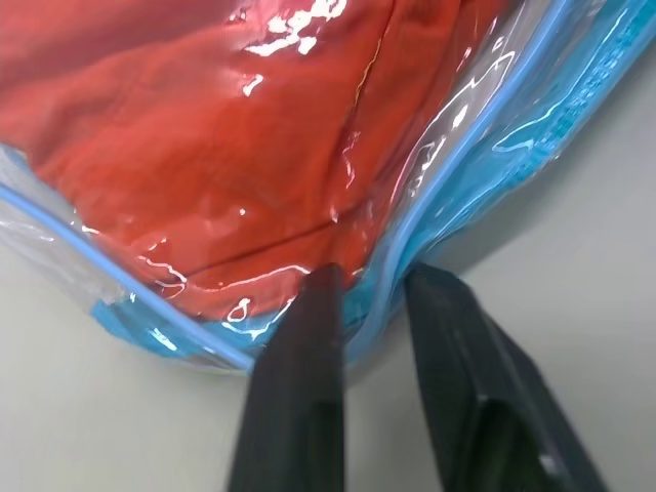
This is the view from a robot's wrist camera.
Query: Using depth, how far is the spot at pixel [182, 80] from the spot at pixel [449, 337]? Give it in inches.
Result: Looks like 3.5 inches.
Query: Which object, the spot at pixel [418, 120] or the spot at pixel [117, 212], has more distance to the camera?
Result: Farther: the spot at pixel [117, 212]
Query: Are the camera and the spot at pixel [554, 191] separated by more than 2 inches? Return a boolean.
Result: True
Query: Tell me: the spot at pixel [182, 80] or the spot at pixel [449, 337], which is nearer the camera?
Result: The nearer one is the spot at pixel [449, 337].
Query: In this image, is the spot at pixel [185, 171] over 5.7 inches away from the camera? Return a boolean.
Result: False
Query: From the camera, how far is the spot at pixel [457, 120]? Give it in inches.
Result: About 3.7 inches.
